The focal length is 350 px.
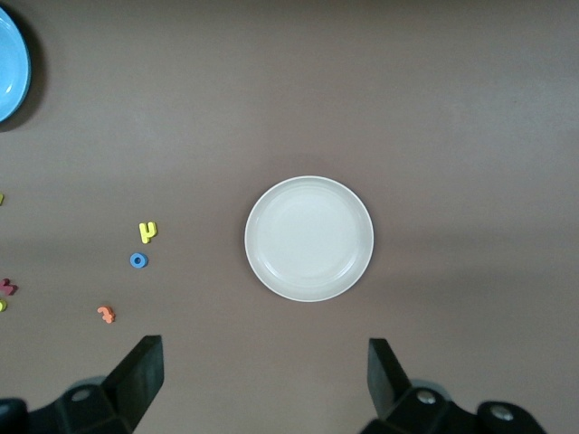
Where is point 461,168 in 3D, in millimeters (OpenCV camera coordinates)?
(265, -78, 542)

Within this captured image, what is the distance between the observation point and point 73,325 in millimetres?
601

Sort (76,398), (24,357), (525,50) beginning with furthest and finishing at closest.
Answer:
(24,357) > (525,50) > (76,398)

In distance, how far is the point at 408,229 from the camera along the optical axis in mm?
558

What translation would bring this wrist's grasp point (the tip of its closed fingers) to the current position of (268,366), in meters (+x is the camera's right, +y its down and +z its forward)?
(-0.030, 0.195, 0.434)

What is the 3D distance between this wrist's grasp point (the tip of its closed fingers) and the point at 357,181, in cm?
42.0

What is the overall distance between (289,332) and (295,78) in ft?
1.34

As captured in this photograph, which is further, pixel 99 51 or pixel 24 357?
pixel 24 357

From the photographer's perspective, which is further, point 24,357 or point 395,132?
point 24,357

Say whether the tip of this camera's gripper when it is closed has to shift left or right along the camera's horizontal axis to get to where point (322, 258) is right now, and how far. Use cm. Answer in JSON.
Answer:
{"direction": "right", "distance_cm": 6.0}

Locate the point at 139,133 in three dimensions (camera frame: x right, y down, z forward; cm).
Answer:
(-24.1, -13.5, 55.1)

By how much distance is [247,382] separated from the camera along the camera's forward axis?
1.981 feet

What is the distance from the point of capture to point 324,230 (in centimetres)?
55.8

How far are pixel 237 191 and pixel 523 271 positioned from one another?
1.570ft

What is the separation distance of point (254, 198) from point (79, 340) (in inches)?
15.70

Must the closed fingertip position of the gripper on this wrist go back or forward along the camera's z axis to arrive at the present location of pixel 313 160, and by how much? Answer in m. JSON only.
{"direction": "forward", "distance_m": 0.384}

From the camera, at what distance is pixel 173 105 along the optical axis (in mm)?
543

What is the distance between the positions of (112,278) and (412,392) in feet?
1.93

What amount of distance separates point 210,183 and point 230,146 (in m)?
0.07

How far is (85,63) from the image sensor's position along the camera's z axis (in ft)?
1.77

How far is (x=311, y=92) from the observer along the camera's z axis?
534 mm

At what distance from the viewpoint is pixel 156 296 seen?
58.8 centimetres

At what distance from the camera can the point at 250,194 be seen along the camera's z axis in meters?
0.56

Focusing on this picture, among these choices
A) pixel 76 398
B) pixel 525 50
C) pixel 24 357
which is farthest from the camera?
pixel 24 357

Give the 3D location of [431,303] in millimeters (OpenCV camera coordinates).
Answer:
(229, 140, 573)

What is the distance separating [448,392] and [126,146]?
2.212 ft

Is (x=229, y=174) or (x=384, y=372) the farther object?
(x=229, y=174)
